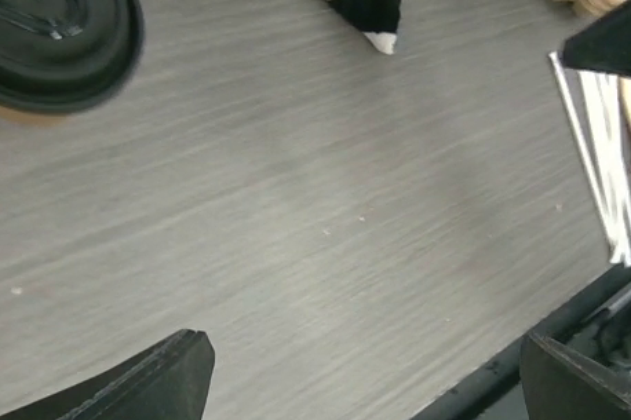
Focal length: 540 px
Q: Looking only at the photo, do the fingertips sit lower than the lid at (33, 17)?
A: Yes.
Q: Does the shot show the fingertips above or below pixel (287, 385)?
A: Above.
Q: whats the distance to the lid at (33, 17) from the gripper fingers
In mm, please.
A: About 200 millimeters.
